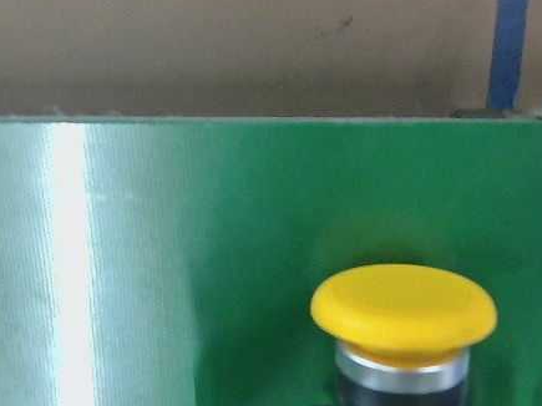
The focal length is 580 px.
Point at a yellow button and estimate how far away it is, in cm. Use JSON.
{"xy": [401, 315], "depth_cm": 12.5}
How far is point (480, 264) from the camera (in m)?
0.144
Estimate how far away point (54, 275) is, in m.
0.150
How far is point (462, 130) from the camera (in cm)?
13.6
